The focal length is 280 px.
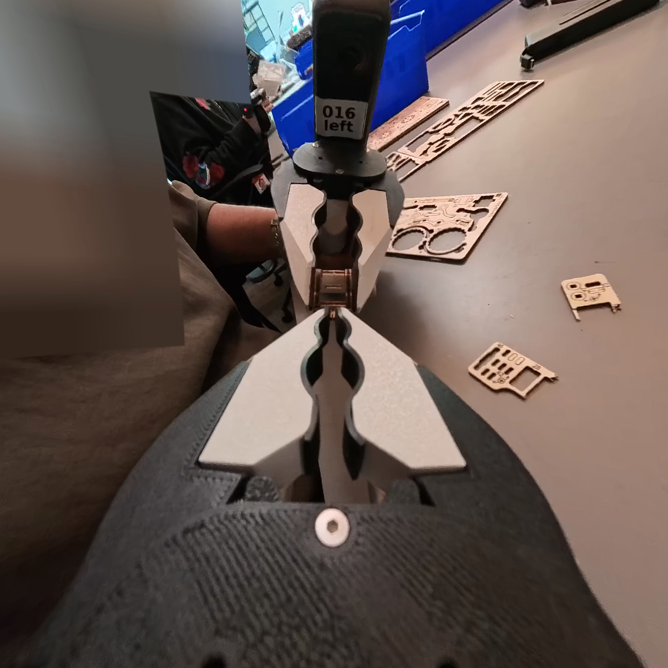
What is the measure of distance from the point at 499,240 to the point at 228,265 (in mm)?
337

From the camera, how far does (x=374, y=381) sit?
8.7 centimetres

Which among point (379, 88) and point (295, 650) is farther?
point (379, 88)

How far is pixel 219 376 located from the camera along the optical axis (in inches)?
9.46

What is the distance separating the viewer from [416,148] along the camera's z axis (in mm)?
411

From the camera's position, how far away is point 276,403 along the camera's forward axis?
79mm

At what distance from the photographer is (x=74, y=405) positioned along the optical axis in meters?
0.141

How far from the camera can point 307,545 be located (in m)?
0.048

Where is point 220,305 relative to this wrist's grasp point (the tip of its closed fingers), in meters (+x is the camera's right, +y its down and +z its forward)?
(-0.115, -0.015, 0.132)

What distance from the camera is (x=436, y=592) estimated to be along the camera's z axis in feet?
0.140

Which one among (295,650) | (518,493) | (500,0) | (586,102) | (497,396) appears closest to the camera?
(295,650)

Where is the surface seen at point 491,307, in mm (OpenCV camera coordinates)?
(116, -19, 205)

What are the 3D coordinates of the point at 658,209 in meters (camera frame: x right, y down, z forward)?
(0.218, -0.083, 0.188)

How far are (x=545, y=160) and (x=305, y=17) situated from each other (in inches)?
199.29

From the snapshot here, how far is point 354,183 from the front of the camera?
0.672ft

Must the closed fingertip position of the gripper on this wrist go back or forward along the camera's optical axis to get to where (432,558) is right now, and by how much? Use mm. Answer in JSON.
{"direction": "back", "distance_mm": 106}

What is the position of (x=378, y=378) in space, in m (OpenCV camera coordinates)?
(0.014, 0.014, 0.088)

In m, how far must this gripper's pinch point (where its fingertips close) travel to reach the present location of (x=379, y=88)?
0.550

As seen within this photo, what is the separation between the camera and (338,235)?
0.760ft

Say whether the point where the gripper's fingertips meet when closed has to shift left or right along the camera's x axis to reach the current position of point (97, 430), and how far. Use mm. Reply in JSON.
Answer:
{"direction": "left", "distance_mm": 121}

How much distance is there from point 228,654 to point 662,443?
184mm

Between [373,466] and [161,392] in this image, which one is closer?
[373,466]

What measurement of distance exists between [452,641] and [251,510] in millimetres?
36

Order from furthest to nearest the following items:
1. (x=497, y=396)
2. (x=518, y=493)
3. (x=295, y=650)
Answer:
1. (x=497, y=396)
2. (x=518, y=493)
3. (x=295, y=650)

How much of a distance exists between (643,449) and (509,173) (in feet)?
0.873

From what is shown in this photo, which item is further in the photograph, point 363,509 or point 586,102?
point 586,102

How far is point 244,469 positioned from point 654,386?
0.634ft
